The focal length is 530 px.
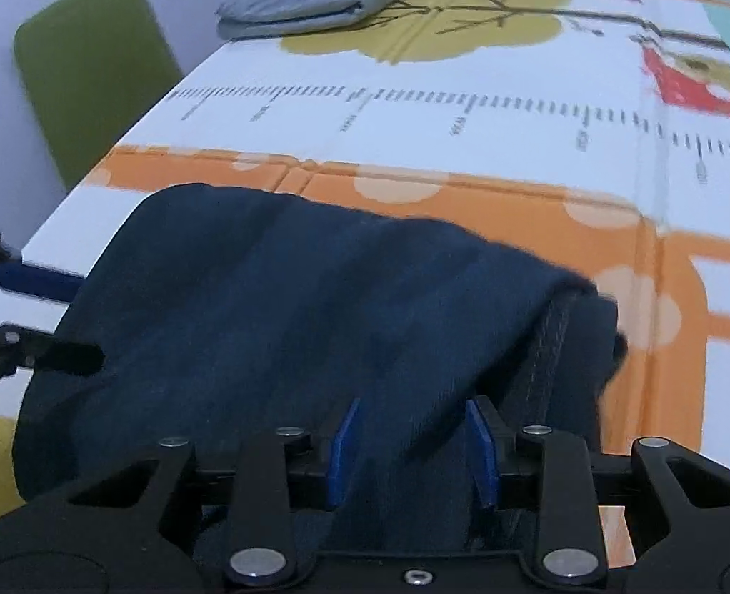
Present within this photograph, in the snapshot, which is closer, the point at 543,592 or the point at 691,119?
the point at 543,592

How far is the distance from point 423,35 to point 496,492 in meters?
0.63

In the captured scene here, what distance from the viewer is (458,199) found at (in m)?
0.40

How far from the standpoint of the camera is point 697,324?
300 mm

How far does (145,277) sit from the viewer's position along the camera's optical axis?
30.5 cm

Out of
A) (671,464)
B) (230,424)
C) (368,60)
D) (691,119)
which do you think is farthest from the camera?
(368,60)

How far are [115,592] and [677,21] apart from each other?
80.0cm

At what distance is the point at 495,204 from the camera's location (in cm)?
39.2

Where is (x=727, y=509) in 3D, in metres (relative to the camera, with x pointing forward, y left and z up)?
(0.058, -0.049, -0.030)

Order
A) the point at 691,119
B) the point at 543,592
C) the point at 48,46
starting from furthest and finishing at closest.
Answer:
the point at 48,46 → the point at 691,119 → the point at 543,592

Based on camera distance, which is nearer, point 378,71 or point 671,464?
point 671,464

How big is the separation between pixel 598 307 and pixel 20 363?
0.869ft

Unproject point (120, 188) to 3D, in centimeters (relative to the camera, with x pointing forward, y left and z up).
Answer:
(53.4, 26.6, 11.5)

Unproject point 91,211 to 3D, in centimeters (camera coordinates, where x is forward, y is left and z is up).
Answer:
(52.1, 29.5, 8.8)

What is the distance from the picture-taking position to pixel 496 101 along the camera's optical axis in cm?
48.2

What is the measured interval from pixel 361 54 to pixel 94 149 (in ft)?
3.22

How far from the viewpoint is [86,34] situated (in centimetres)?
110.1

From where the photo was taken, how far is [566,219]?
36.7 cm

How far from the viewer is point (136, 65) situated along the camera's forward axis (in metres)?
1.19

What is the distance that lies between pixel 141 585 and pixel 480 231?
353 millimetres

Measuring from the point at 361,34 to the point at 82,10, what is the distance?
2.921ft

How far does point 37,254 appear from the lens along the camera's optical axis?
500mm

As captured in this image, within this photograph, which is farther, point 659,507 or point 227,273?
point 227,273
